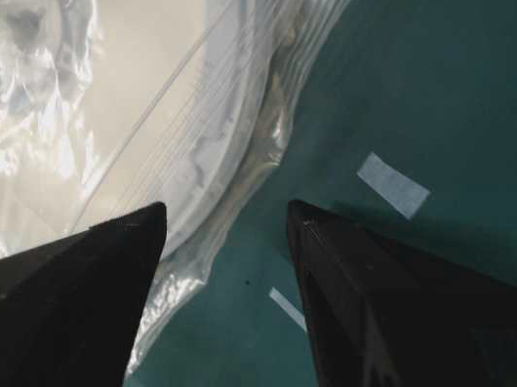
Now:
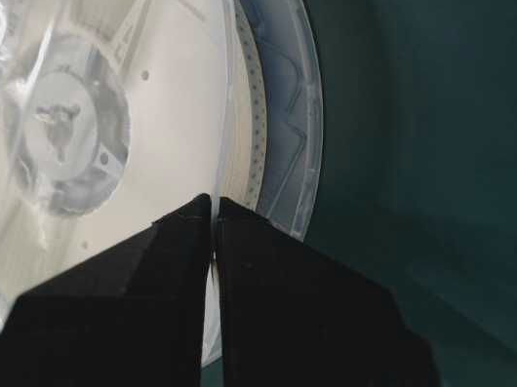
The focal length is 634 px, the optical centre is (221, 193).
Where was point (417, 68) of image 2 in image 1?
out of view
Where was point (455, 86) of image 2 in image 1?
out of view
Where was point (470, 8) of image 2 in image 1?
out of view
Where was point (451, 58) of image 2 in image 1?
out of view
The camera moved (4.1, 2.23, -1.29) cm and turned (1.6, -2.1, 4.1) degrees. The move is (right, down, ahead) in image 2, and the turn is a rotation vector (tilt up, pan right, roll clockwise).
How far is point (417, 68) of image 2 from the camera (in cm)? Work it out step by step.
Same point in image 1: out of view, so can't triangulate
Estimated depth ~ 14.4 cm
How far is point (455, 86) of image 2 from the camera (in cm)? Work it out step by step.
Same point in image 1: out of view, so can't triangulate
Estimated depth ~ 14.0 cm
